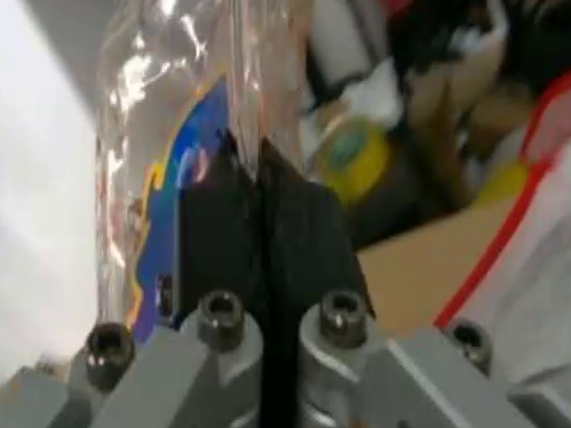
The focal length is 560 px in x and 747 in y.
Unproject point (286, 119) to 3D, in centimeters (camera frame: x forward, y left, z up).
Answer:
(14.2, 0.0, 1.8)

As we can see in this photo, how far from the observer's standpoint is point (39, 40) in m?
0.638

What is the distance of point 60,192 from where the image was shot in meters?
0.760

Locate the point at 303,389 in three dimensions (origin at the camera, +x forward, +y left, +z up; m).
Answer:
(0.097, -0.003, -0.022)

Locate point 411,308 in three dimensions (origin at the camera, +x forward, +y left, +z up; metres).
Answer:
(0.653, -0.136, -0.077)

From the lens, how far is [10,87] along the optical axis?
677mm

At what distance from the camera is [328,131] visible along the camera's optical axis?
1091 mm

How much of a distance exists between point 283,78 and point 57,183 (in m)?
0.687

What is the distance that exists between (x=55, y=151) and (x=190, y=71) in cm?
64.4

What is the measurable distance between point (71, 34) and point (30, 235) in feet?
0.867

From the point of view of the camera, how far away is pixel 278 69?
0.460ft

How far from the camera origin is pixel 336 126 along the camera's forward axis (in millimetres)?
1080

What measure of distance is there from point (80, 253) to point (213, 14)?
73.5 centimetres

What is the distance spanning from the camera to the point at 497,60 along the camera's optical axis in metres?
1.902

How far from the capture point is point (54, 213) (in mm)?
779

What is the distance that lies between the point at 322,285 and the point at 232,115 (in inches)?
1.79

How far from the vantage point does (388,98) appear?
1.106m
